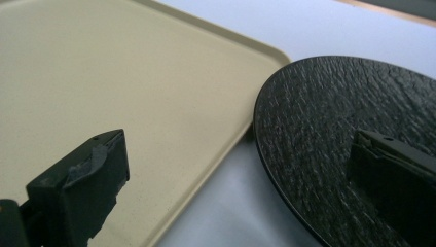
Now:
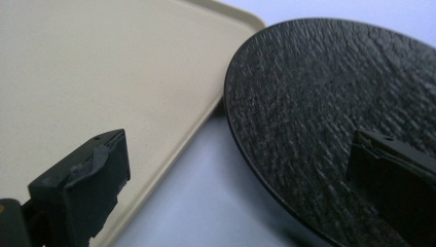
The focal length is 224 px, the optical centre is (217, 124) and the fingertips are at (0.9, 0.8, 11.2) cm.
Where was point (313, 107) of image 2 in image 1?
[335, 139]
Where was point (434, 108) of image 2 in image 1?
out of view
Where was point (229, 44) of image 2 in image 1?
[257, 76]
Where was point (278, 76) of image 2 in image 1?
[302, 108]
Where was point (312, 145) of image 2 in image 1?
[335, 175]
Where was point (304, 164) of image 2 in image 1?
[328, 193]
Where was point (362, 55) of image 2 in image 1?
[383, 92]
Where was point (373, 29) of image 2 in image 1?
[393, 68]
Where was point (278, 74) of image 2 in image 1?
[302, 106]
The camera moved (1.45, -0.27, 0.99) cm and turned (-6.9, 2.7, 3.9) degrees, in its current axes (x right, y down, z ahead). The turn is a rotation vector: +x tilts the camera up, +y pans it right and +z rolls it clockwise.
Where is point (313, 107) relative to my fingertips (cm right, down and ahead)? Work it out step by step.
Match in image 1: (335, 139)
Lens distortion: small
Corrected for the turn = (335, 139) rotated by (6.9, -2.7, -3.9) degrees = (322, 104)
Shift in x = 322 - 313 = 9 px, too small to triangulate
Depth ≈ 16.4 cm
Right of the camera = (x - centre x) * depth / focal length = (313 - 217) * 16.4 / 224 = 7.0 cm
Down from the camera = (y - centre y) * depth / focal length = (107 - 124) * 16.4 / 224 = -1.2 cm
From the fingertips = (right, down, depth) - fingertips = (7.0, -1.2, 16.4) - (0.9, 0.8, 11.2) = (6.1, -2.0, 5.2) cm
Is that point where the fingertips would close? no
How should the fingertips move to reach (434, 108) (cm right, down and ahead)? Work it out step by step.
Match in image 1: out of view, so can't triangulate
Depth ≈ 17.3 cm
Right of the camera = (x - centre x) * depth / focal length = (434 - 217) * 17.3 / 224 = 16.8 cm
Down from the camera = (y - centre y) * depth / focal length = (108 - 124) * 17.3 / 224 = -1.2 cm
From the fingertips = (right, down, depth) - fingertips = (16.8, -1.2, 17.3) - (0.9, 0.8, 11.2) = (15.9, -2.0, 6.1) cm
Is that point where the fingertips would close? no
